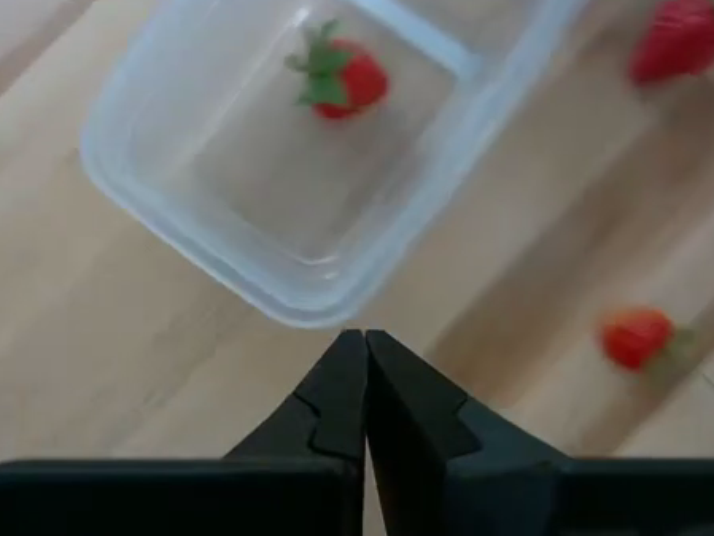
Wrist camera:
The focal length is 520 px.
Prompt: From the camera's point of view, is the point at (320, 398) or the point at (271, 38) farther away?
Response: the point at (271, 38)

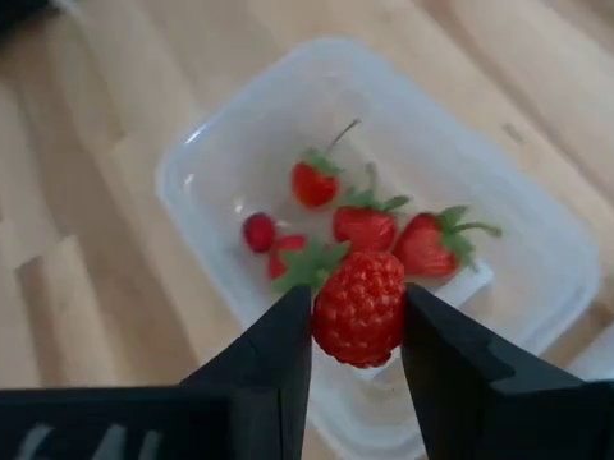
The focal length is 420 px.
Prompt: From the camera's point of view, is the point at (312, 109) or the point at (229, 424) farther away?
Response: the point at (312, 109)

